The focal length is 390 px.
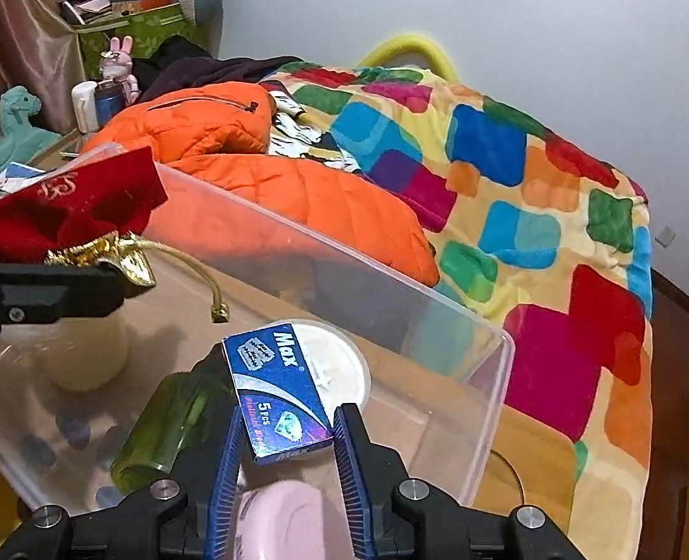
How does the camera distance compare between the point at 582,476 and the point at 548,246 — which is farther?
the point at 548,246

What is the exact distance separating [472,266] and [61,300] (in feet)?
1.649

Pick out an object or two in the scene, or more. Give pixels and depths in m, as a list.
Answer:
- green bottle [158,431]: 0.124 m
- bin [492,417]: 0.133 m
- pink case [290,551]: 0.099 m

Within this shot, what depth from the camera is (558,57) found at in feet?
3.705

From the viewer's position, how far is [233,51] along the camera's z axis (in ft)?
5.242

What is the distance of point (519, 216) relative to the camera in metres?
0.579

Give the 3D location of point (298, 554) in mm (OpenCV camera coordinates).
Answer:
(-12, 86, 100)

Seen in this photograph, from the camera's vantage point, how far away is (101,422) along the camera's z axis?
162 mm

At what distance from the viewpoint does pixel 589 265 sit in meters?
0.494

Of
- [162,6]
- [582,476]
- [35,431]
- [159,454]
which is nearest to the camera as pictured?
[159,454]

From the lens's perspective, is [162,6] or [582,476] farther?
[162,6]

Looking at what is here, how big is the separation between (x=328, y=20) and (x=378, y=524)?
1731 millimetres

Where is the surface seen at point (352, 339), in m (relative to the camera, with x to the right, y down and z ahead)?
(0.005, 0.032, 0.206)

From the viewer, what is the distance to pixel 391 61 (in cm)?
140.7

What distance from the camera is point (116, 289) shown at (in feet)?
0.369

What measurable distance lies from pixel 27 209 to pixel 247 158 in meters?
0.269

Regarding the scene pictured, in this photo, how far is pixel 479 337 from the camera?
0.552 ft

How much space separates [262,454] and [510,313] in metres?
0.432
